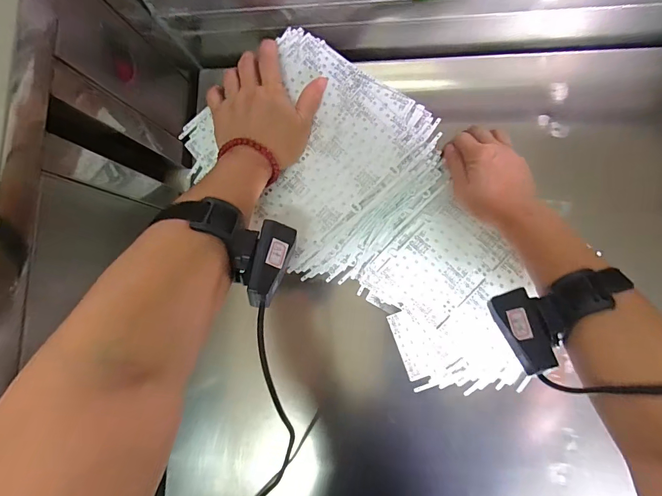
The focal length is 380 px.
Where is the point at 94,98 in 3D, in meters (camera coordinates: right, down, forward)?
(-0.255, -0.163, 0.437)

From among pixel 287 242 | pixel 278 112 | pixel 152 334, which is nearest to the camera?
pixel 152 334

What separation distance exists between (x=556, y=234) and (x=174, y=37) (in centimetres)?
46.1

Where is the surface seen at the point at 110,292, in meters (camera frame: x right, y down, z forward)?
(-0.131, 0.027, 0.241)

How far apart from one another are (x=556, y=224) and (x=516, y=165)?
71 millimetres

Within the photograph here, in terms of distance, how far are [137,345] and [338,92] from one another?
0.979 feet

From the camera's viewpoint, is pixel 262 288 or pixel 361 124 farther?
pixel 361 124

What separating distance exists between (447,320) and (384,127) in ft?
0.676

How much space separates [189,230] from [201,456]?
31.0 centimetres

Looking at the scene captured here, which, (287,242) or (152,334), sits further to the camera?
(287,242)

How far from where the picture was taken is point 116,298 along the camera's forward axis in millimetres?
238

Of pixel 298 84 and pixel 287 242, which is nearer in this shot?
pixel 287 242

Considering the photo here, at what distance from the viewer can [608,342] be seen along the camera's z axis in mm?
259

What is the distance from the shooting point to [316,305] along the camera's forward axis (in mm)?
601

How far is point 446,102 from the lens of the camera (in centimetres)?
63.5

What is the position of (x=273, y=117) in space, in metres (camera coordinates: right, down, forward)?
(-0.053, -0.123, 0.363)

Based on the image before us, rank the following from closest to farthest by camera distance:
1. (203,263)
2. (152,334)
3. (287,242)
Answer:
(152,334)
(203,263)
(287,242)

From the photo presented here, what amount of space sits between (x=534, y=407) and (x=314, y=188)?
428mm

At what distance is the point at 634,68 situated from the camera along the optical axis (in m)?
0.546

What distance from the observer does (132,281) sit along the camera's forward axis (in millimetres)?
246

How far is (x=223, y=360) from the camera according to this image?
473 millimetres

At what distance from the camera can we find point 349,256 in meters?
0.400

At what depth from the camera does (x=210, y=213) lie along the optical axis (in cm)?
29.7
